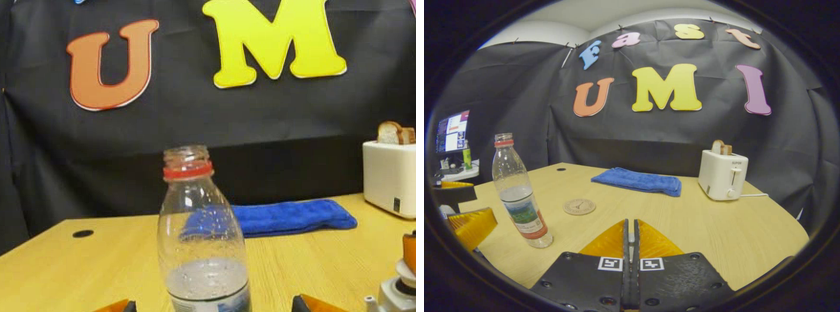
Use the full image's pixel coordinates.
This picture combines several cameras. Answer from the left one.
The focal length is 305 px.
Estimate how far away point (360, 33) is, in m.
0.635
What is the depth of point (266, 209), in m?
0.628
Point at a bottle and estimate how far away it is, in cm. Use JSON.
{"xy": [207, 270], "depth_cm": 16.6}
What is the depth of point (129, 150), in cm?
74.8
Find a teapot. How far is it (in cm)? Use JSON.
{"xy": [409, 305], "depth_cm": 17.7}
